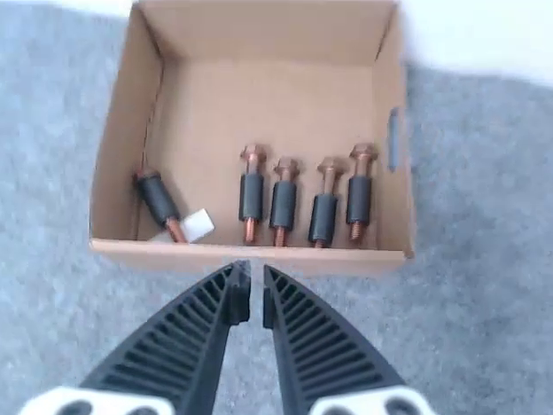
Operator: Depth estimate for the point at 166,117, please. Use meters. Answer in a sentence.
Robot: In camera coordinates, the point at 166,117 has a depth of 0.331 m.
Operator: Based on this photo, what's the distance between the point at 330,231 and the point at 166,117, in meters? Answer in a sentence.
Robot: Between the point at 330,231 and the point at 166,117, the distance is 0.164 m.
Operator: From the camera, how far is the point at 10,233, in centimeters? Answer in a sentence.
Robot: In camera coordinates, the point at 10,233 has a depth of 30.9 cm.
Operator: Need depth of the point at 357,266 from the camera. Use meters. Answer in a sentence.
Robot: The point at 357,266 lies at roughly 0.251 m from the camera.
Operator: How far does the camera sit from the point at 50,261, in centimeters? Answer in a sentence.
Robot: Relative to the camera, the point at 50,261 sits at a depth of 30.2 cm.
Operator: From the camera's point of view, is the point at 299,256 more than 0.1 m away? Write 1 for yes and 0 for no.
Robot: 1
